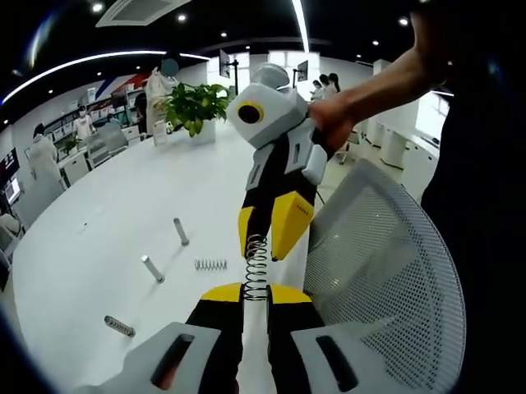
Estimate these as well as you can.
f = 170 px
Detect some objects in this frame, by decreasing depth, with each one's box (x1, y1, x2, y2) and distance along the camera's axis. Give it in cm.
- white cabinet: [367, 117, 385, 147]; 338.1 cm
- white cabinet: [380, 128, 408, 169]; 248.4 cm
- black monitor: [297, 61, 308, 82]; 208.2 cm
- black monitor: [219, 50, 230, 79]; 153.8 cm
- green potted plant: [161, 83, 231, 143]; 64.6 cm
- metal cylinder: [173, 218, 189, 246]; 29.3 cm
- metal cylinder: [142, 255, 164, 283]; 19.8 cm

